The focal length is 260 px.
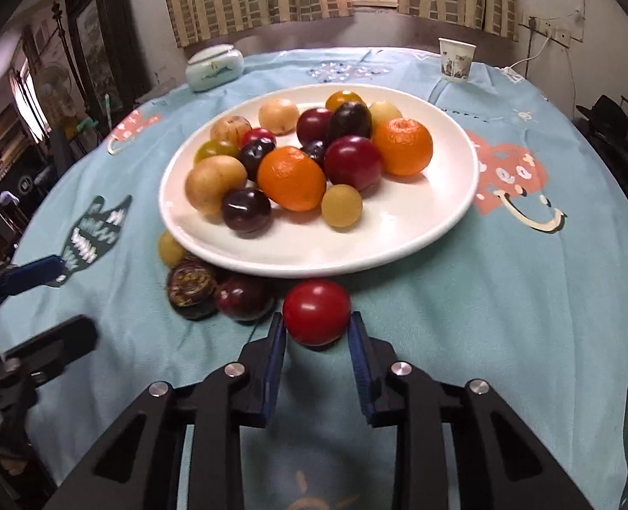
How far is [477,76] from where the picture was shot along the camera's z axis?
0.368 meters

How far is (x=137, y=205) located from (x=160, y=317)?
14.7 cm

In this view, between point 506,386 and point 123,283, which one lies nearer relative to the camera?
point 506,386

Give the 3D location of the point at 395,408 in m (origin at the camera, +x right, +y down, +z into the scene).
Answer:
(0.024, 0.046, 0.065)

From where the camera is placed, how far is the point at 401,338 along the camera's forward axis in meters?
0.124

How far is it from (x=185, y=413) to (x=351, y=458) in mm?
78

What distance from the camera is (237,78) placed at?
46.6 cm

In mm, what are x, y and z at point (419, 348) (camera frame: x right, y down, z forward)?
(53, 47, 119)

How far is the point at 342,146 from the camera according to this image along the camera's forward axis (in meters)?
0.158

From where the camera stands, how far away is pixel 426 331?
124 mm

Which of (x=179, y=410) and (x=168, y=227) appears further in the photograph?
(x=168, y=227)

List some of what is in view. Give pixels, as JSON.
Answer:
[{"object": "plate", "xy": [407, 240]}]

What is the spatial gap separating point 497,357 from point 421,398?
0.266ft

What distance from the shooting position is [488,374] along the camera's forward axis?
0.102 metres

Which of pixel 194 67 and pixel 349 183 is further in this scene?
pixel 194 67

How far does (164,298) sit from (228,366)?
105 mm

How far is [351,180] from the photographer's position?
16.2 cm

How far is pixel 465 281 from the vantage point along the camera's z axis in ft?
0.449
